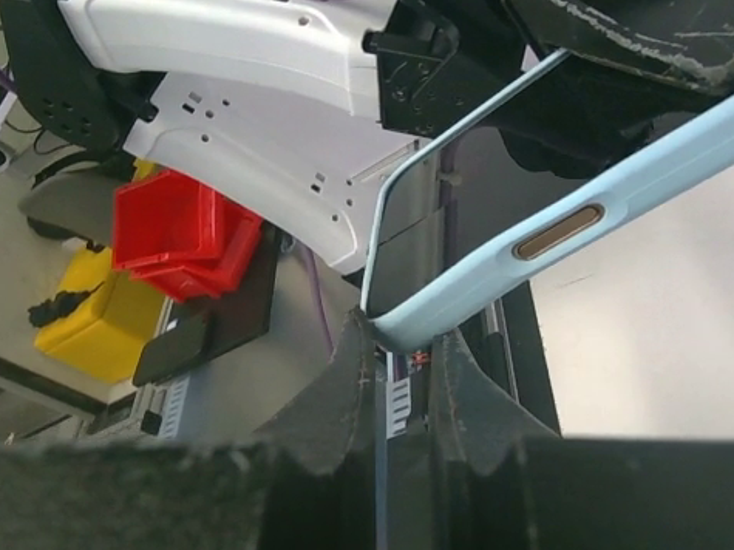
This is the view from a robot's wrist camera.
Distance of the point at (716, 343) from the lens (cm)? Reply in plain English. About 41.5 cm from the camera.
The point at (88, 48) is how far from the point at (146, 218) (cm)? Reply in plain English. Roughly 54.5 cm in a straight line.
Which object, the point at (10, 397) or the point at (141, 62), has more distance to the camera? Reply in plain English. The point at (10, 397) is more distant.
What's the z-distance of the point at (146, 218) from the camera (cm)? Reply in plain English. The camera is 86.3 cm from the point at (146, 218).
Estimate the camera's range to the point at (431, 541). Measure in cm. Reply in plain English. It's 47.1 cm away.
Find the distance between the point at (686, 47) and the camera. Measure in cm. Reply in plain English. Close to 11.0 cm.
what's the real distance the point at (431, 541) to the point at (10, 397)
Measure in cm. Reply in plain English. Roughly 249.4 cm.
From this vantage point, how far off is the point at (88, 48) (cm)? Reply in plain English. I'd say 34.2 cm.
